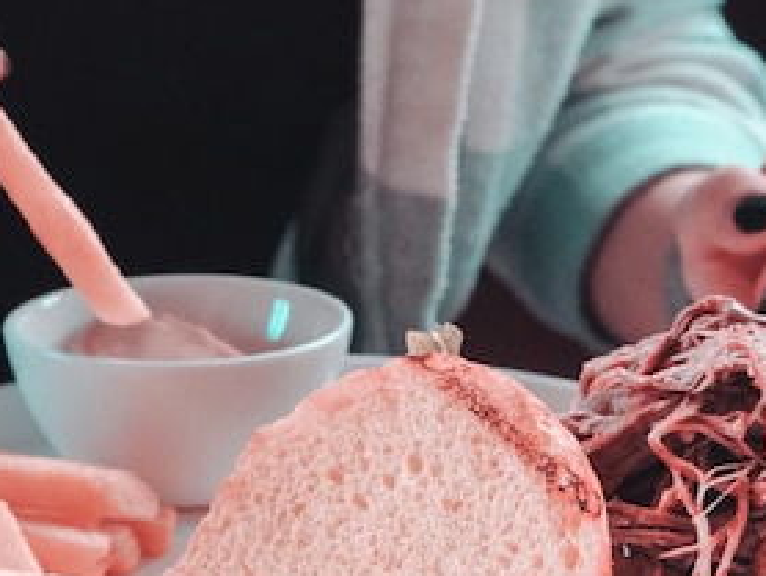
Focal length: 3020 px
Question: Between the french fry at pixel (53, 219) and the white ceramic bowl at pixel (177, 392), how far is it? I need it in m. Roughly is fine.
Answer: roughly 0.06 meters

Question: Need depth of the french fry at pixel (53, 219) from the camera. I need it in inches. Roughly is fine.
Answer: Roughly 28 inches from the viewpoint.

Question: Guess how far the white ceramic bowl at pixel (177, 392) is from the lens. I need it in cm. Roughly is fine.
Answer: The depth is 75 centimeters.

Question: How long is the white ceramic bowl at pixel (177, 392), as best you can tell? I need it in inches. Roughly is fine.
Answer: Looks like 3 inches.

